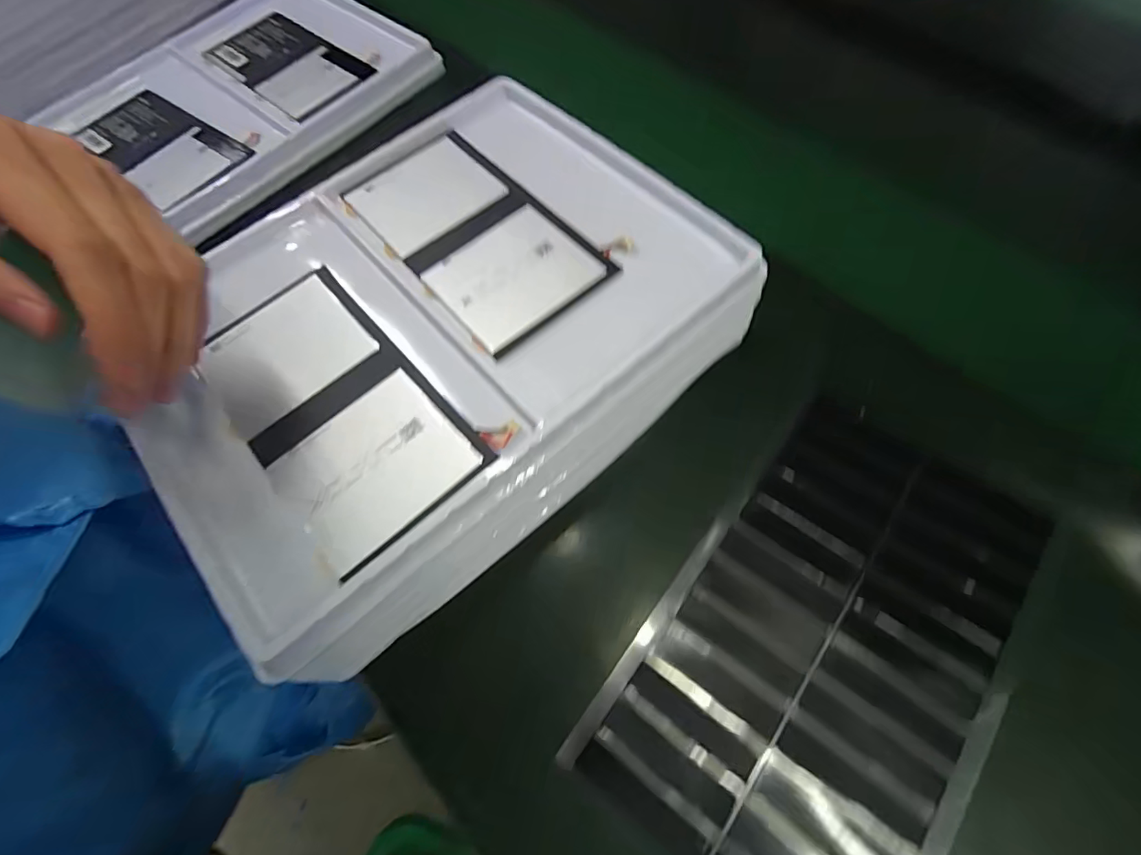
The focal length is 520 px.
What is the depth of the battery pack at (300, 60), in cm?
50.6
